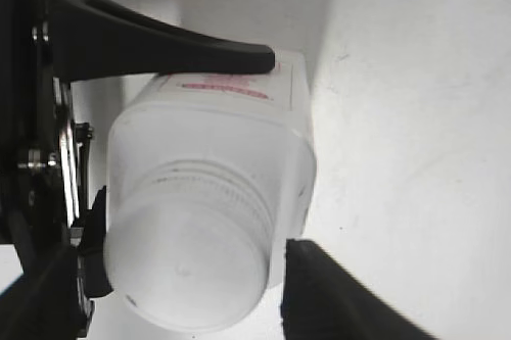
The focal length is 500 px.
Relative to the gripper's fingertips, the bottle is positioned 9 mm to the right, 23 mm up and 21 mm forward.
